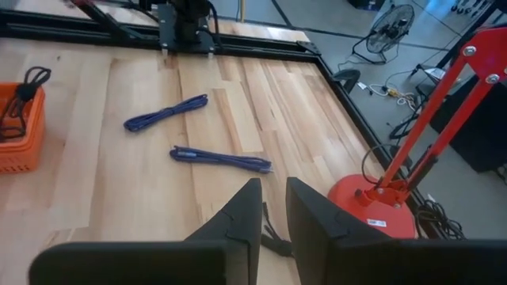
**Question:** Is the orange bin at (x=20, y=150) positioned less than 0.2 m from the arm's fingertips? Return a boolean.
**Answer:** False

